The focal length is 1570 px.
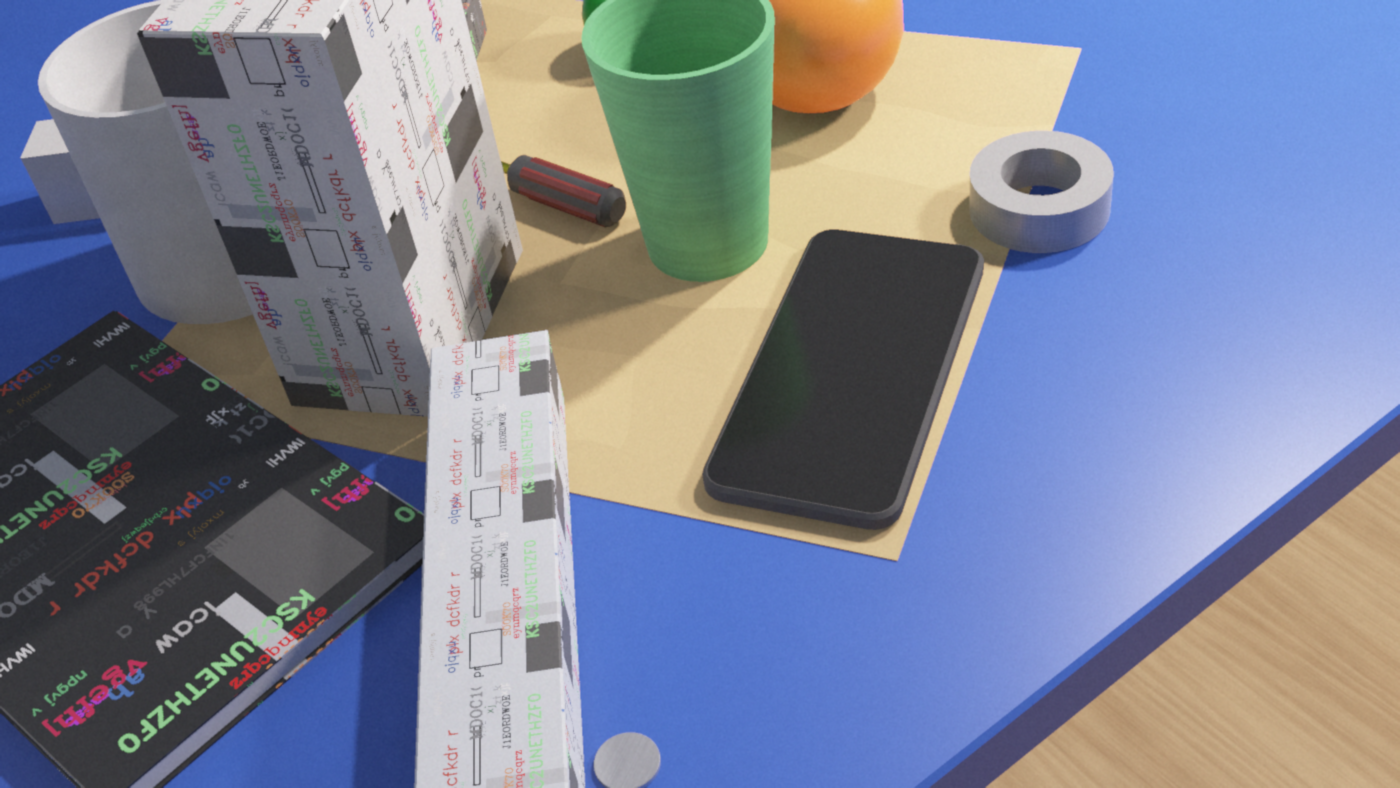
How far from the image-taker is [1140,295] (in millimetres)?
600

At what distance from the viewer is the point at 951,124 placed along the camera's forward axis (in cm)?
69.3

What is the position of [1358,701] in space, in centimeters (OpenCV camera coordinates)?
(60.7, 28.3, 144.5)

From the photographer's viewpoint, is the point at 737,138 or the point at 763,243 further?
the point at 763,243

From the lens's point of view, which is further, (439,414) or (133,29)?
(133,29)

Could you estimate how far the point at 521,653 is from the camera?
18.32 inches

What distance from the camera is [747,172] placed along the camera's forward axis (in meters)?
0.601

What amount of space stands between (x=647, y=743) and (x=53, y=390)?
0.295 meters

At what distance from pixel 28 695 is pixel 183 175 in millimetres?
206

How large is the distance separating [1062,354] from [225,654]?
31.4cm

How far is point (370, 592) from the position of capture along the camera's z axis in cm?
53.1

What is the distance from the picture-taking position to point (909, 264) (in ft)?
2.019

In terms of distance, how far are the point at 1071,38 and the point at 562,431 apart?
0.330 meters

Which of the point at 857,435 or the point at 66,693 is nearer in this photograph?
the point at 66,693

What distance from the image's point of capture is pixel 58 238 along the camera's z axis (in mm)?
710

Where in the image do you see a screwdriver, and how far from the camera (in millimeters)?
[566,190], 663 millimeters

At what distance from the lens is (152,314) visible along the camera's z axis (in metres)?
0.662

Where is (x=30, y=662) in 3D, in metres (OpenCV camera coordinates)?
(-0.221, 0.089, 0.517)

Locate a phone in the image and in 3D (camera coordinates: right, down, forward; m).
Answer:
(847,380), at (0.054, -0.005, 0.573)
